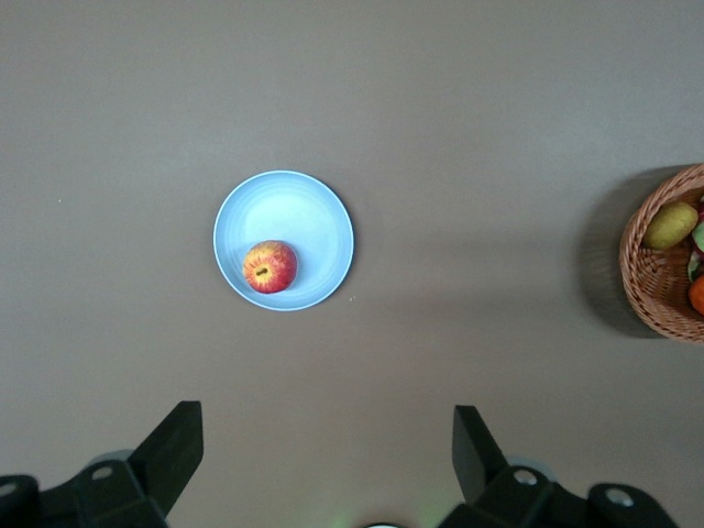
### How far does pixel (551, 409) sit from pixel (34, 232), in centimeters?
I get 84 centimeters.

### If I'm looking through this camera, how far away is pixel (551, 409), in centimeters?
Estimated at 66 centimeters.

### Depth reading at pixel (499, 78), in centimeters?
About 58 centimeters from the camera.

